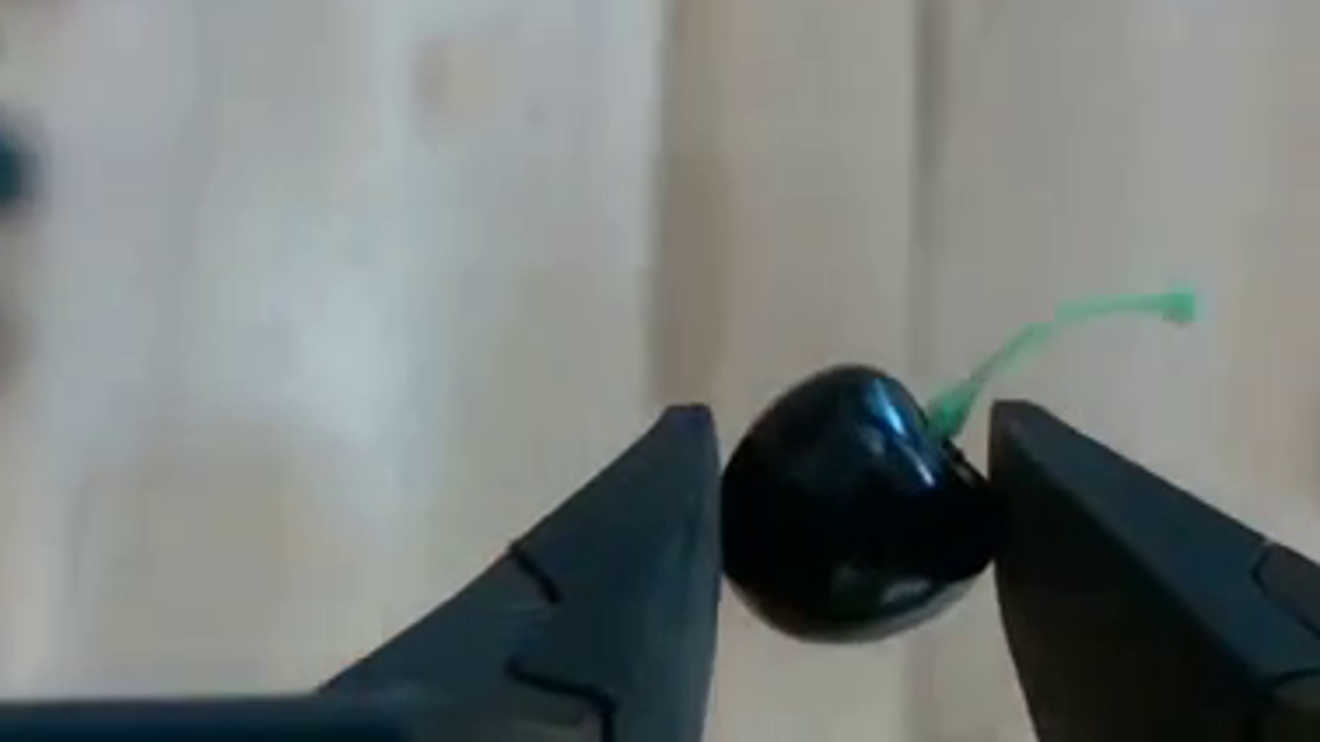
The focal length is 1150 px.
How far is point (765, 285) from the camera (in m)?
0.185
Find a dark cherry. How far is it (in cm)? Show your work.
Position in the image: (856, 502)
Opposite edges: (761, 419), (930, 615)
Size in the image = sqrt((930 - 761)^2 + (615 - 419)^2) = 259 px
Physical size: about 2.3 cm
Distance from the camera = focal length * physical size / size in the image = 1150 * 2.3 / 259 = 10.2 cm
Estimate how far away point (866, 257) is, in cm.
18.9
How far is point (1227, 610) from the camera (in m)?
0.069
